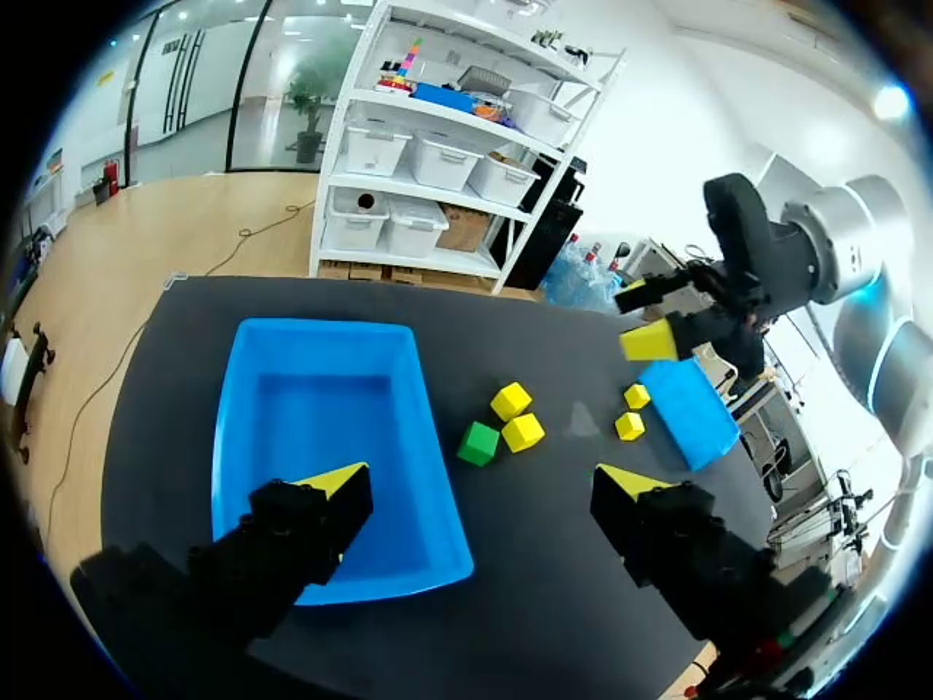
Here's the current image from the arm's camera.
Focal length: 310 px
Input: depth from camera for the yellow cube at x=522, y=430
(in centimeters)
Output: 31.8 centimeters
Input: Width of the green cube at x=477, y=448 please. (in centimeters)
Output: 3.5 centimeters
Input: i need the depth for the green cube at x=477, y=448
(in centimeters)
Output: 28.5 centimeters
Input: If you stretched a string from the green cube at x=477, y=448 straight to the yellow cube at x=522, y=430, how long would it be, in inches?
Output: 2.3 inches
